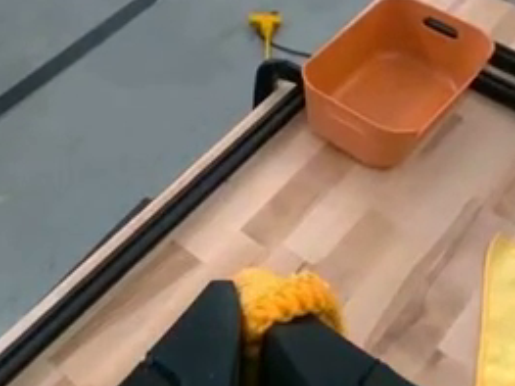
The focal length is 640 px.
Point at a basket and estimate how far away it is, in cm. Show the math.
Pixel: (394, 75)
Opposite edges: (340, 30), (440, 116)
Size in the image = √((440 - 340)² + (116 - 30)²) = 132 px
Real size ≈ 15.4 cm
Distance = focal length × real size / size in the image = 640 × 15.4 / 132 = 74.7 cm
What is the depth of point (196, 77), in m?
2.00
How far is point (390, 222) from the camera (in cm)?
66.4
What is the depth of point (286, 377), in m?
0.07
